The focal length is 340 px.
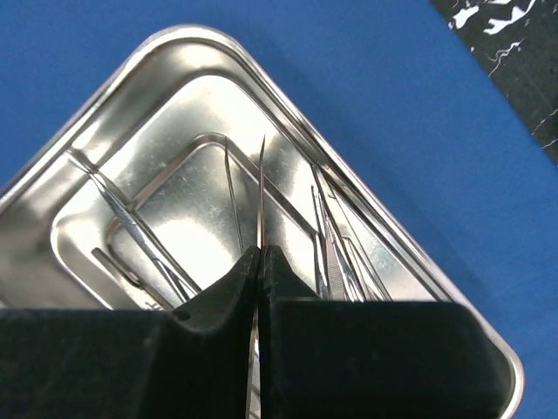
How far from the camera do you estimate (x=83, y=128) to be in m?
0.14

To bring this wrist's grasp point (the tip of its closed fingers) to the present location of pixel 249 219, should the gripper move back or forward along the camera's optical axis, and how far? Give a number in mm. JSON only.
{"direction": "forward", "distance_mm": 42}

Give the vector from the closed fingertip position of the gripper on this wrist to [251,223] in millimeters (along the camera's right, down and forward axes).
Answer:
(-8, -11, 43)

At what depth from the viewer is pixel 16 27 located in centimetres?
17.3

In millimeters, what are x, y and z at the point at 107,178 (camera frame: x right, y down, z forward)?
(-93, -19, 185)

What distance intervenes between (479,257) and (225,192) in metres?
0.15

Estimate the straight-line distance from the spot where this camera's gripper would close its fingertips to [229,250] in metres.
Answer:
0.05

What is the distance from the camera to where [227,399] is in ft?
0.23

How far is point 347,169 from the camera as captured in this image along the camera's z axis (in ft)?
0.59

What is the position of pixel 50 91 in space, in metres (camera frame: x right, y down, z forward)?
(-0.121, -0.064, 0.178)

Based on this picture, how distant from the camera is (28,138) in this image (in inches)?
7.17

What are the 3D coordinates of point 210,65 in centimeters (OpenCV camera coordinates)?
(-3.5, -7.5, 17.4)

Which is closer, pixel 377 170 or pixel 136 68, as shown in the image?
pixel 136 68

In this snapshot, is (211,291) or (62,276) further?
(62,276)

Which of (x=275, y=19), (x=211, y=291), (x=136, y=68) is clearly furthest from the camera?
(x=275, y=19)

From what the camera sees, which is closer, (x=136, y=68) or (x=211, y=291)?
(x=211, y=291)

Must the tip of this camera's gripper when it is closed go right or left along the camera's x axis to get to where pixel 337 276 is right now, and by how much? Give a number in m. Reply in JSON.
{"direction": "right", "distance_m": 0.039}

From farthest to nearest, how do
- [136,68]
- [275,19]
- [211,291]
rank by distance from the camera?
[275,19], [136,68], [211,291]

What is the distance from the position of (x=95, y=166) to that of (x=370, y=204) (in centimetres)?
14.8

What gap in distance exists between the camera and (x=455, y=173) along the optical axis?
0.19 metres

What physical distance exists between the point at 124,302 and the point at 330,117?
156 millimetres

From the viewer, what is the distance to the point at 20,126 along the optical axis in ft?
0.59

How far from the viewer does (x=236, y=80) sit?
0.18 meters

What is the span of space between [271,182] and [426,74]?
3.93 inches

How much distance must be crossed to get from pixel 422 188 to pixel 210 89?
12.6 cm

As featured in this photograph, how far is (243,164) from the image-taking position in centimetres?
18.7

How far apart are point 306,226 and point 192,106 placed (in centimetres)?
8.9
